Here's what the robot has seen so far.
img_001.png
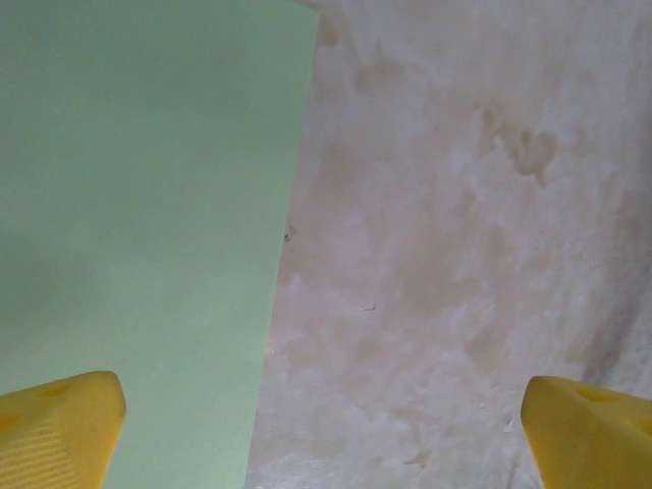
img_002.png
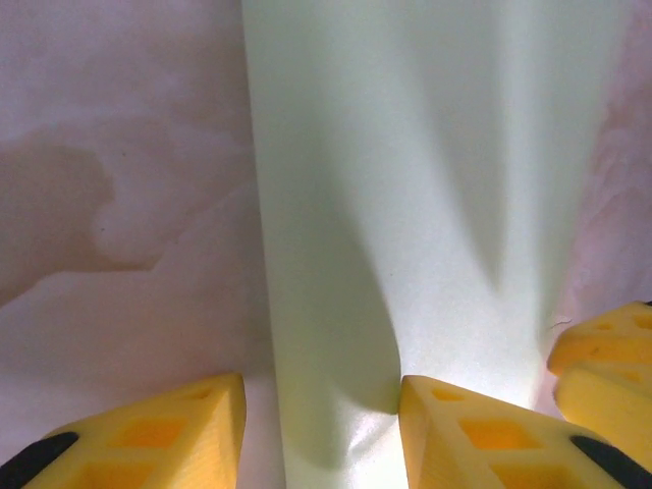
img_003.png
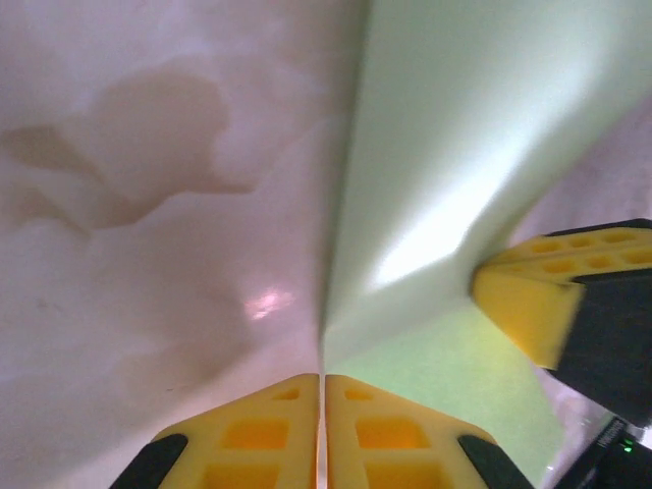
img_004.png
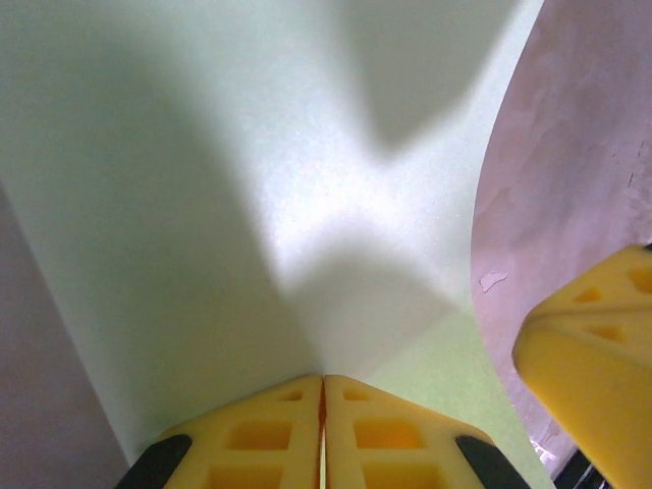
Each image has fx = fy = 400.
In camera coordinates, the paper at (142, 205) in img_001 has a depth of 0.11 m.
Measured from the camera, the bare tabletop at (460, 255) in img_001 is 0.20 m away.
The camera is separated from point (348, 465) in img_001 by 0.21 m.
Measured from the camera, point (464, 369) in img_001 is 0.24 m away.
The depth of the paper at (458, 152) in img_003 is 0.13 m.
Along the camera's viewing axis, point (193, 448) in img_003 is 0.06 m out.
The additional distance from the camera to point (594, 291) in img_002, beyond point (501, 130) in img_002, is 0.04 m.
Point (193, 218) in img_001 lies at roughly 0.12 m from the camera.
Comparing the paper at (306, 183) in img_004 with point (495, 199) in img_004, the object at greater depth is point (495, 199) in img_004.
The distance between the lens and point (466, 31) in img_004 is 0.09 m.
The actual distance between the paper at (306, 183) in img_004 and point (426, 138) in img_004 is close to 0.03 m.
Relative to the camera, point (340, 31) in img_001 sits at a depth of 0.13 m.
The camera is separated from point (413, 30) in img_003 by 0.11 m.
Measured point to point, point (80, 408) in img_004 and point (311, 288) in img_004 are 0.04 m apart.
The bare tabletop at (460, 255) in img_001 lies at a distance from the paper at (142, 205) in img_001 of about 0.15 m.
